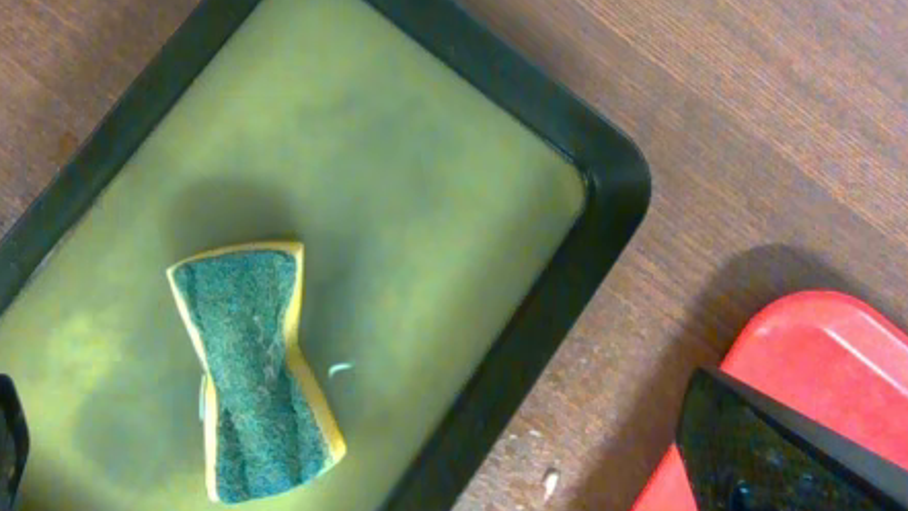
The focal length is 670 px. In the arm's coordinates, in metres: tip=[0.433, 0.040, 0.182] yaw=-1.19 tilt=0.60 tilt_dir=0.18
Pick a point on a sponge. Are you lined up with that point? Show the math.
Sponge: pixel (276, 442)
Spot straight below the gripper: (295, 317)
Error right in the image ~ -0.007 m
Error up in the image ~ -0.046 m
Image right, in the arm's axes = (cos(yaw), sin(yaw)) = (cos(-1.19), sin(-1.19)) = (0.372, -0.928)
Image up, in the arm's axes = (-sin(yaw), cos(yaw)) = (0.928, 0.372)
Move = error right * image right + error up * image up = -0.007 * (0.372, -0.928) + (-0.046) * (0.928, 0.372) = (-0.045, -0.011) m
Goal = tip + move = (0.433, 0.040) + (-0.045, -0.011) = (0.388, 0.029) m
Distance to move = sqrt((-0.045)**2 + (-0.011)**2) = 0.046 m
Lined up (within 0.02 m)? 0.046 >= 0.02, so no
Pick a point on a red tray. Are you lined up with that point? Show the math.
Red tray: pixel (822, 356)
Spot straight below the gripper: (295, 317)
Error right in the image ~ 0.251 m
Error up in the image ~ -0.021 m
Image right, in the arm's axes = (cos(yaw), sin(yaw)) = (cos(-1.19), sin(-1.19)) = (0.372, -0.928)
Image up, in the arm's axes = (-sin(yaw), cos(yaw)) = (0.928, 0.372)
Move = error right * image right + error up * image up = 0.251 * (0.372, -0.928) + (-0.021) * (0.928, 0.372) = (0.074, -0.241) m
Goal = tip + move = (0.433, 0.040) + (0.074, -0.241) = (0.507, -0.201) m
Distance to move = sqrt(0.074**2 + (-0.241)**2) = 0.252 m
Lined up (within 0.02 m)? 0.252 >= 0.02, so no
